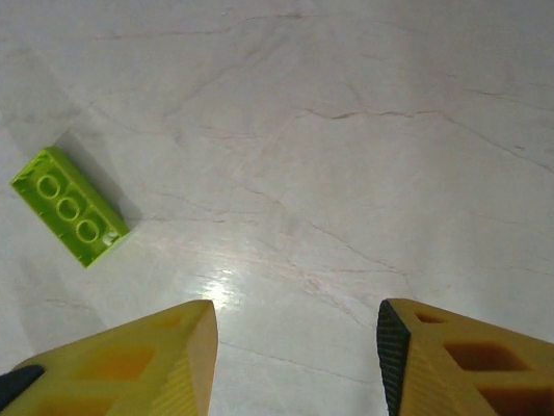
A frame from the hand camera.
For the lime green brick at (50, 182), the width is 3 centimetres.
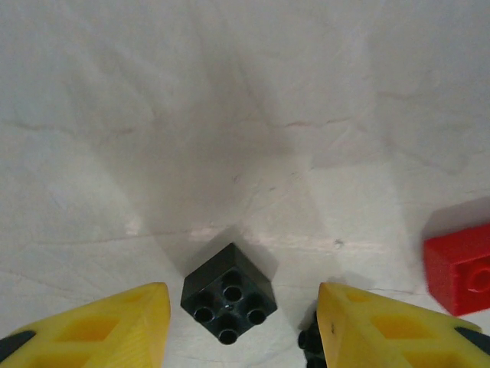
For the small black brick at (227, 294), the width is 3 centimetres.
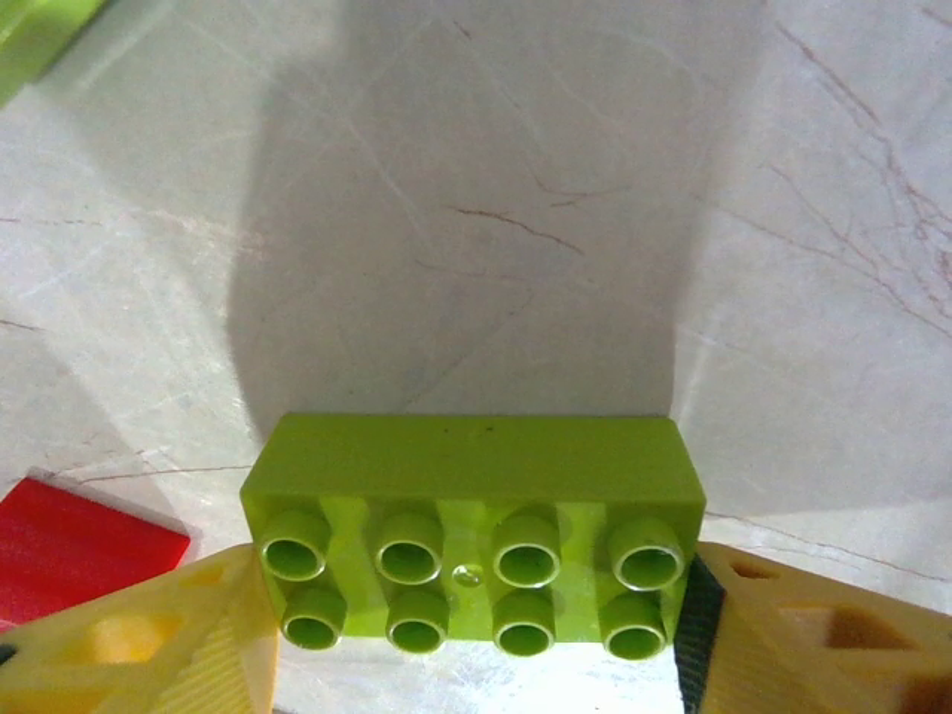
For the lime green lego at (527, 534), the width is 3 centimetres.
